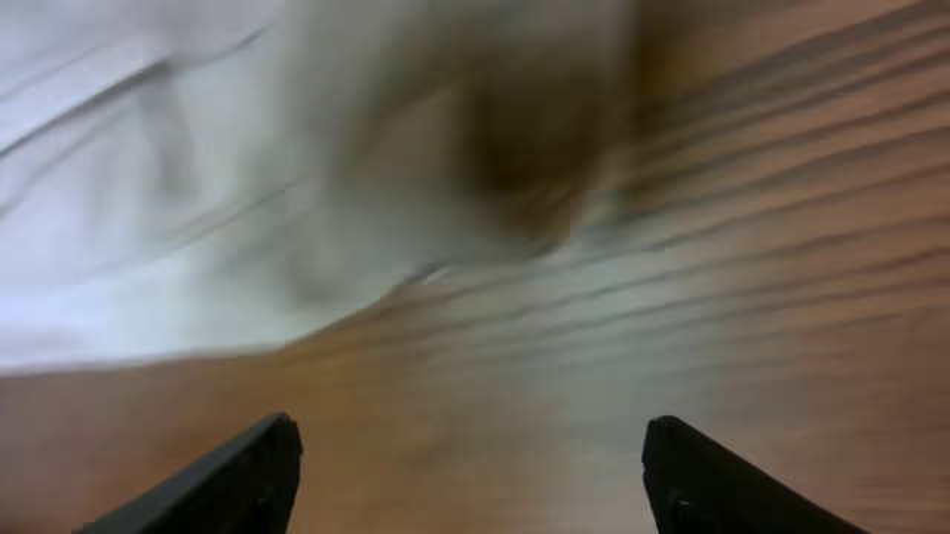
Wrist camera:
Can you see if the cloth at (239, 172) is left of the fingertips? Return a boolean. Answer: true
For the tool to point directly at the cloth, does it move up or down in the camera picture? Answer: up
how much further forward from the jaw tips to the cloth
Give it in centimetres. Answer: around 3.6cm
